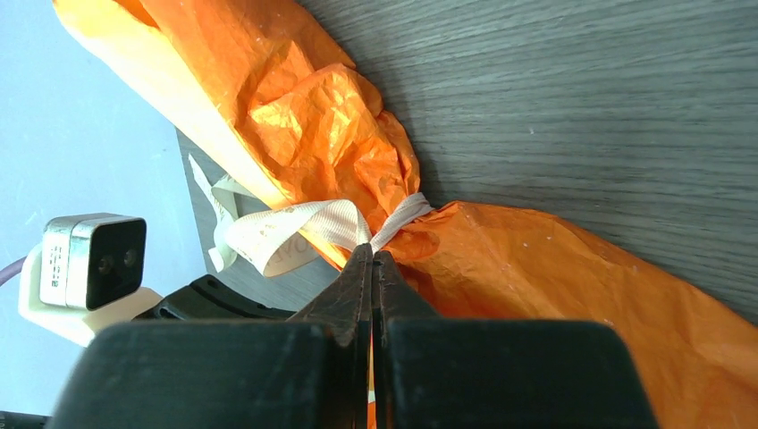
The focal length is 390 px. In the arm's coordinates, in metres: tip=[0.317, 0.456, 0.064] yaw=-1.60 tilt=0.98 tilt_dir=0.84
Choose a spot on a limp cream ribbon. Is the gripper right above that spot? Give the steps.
Limp cream ribbon: pixel (259, 236)
Going straight down, the gripper lands at: (403, 248)
Gap right in the image ~ -0.059 m
Gap up in the image ~ -0.003 m
Image right, in the arm's axes = (cos(yaw), sin(yaw)) = (cos(-1.60), sin(-1.60)) = (-0.029, -1.000)
Image up, in the arm's axes = (-sin(yaw), cos(yaw)) = (1.000, -0.029)
Move = gap right * image right + gap up * image up = -0.059 * (-0.029, -1.000) + (-0.003) * (1.000, -0.029) = (-0.001, 0.059) m
Target = tip + move = (0.317, 0.456) + (-0.001, 0.059) = (0.316, 0.515) m
Length of the move = sqrt((-0.001)**2 + 0.059**2) = 0.059 m
Lined up (within 0.02 m)? 0.059 >= 0.02, so no
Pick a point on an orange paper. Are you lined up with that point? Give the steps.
Orange paper: pixel (235, 64)
Going straight down, the gripper lands at: (403, 248)
Gap right in the image ~ -0.076 m
Gap up in the image ~ 0.073 m
Image right, in the arm's axes = (cos(yaw), sin(yaw)) = (cos(-1.60), sin(-1.60)) = (-0.029, -1.000)
Image up, in the arm's axes = (-sin(yaw), cos(yaw)) = (1.000, -0.029)
Move = gap right * image right + gap up * image up = -0.076 * (-0.029, -1.000) + 0.073 * (1.000, -0.029) = (0.075, 0.074) m
Target = tip + move = (0.317, 0.456) + (0.075, 0.074) = (0.392, 0.530) m
Length of the move = sqrt(0.075**2 + 0.074**2) = 0.105 m
Lined up (within 0.02 m)? 0.105 >= 0.02, so no
